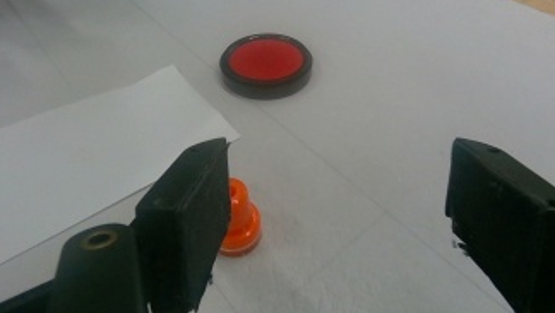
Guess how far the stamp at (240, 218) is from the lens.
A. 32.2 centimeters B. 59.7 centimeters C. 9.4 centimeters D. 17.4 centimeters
D
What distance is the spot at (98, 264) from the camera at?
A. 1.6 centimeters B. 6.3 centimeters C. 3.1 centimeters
B
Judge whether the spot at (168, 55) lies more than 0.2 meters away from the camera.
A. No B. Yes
B
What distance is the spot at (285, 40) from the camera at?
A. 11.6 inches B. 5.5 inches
A
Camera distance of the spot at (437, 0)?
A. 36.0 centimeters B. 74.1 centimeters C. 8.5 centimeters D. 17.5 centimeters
A
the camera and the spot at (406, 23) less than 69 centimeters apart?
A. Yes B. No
A
